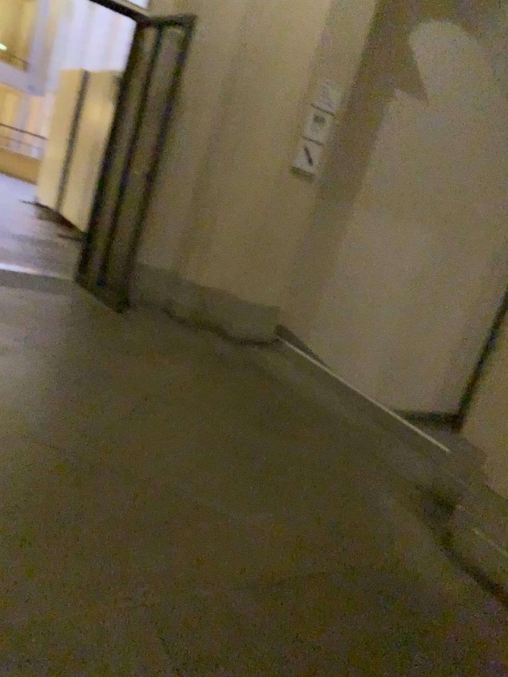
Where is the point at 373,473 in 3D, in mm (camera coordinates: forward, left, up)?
(2842, -599, -711)

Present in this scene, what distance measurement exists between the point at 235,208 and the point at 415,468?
2.38 m

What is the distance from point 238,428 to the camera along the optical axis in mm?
2904

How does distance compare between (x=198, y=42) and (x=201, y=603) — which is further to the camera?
(x=198, y=42)

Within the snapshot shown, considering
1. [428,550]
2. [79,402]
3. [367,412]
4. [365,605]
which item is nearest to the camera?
[365,605]

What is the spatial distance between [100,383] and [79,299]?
5.39 ft

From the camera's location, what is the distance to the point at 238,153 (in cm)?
429

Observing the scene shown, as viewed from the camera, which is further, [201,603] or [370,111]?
[370,111]

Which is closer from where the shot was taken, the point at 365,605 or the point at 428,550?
the point at 365,605

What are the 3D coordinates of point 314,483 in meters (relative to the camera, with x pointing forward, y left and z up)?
(2.55, -0.28, -0.69)

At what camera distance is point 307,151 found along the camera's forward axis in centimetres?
420

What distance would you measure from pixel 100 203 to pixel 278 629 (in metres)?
3.99

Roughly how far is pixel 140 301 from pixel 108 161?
121cm

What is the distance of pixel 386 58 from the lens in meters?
4.72

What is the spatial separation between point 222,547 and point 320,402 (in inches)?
74.2

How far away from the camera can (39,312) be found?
3.73 meters

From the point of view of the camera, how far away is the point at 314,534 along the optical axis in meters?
2.15

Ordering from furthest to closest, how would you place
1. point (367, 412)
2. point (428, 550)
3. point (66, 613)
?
point (367, 412), point (428, 550), point (66, 613)

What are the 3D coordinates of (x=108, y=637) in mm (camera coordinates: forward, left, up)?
(1423, 362, -767)

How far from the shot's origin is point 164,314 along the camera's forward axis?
4.54 metres

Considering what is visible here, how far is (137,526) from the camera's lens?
1873mm

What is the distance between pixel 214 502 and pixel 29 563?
75cm

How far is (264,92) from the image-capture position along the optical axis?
4.18 metres
